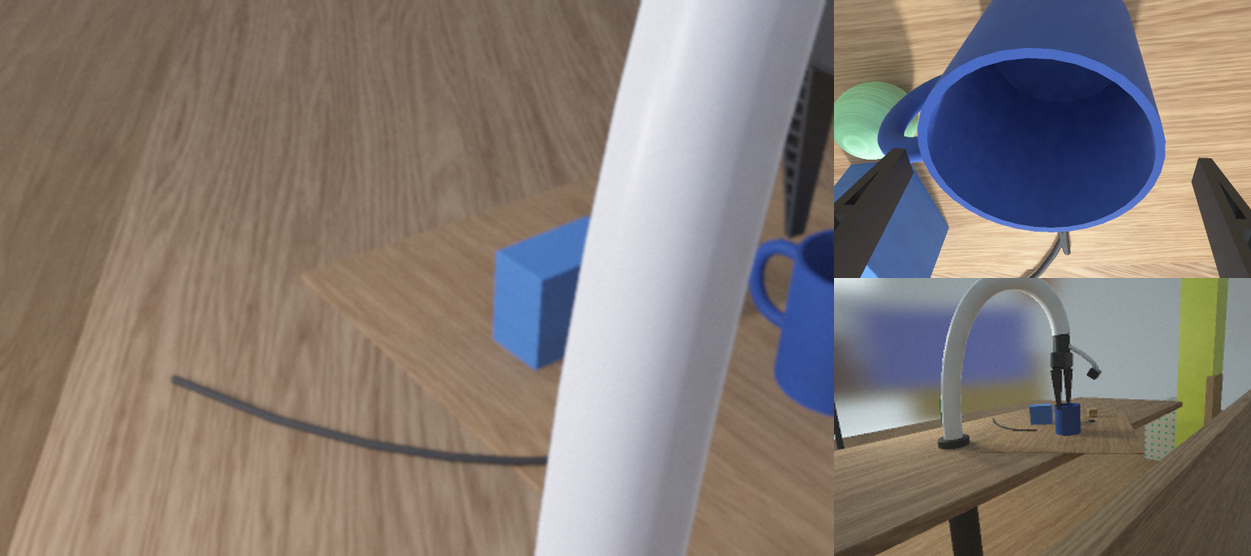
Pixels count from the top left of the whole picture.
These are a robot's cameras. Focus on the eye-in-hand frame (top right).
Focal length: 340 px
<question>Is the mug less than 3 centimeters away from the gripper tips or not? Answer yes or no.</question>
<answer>no</answer>
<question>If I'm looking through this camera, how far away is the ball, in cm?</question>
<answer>around 17.0 centimeters</answer>
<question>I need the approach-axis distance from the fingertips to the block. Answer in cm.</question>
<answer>around 4.1 centimeters</answer>
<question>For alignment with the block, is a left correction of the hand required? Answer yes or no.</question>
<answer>yes</answer>
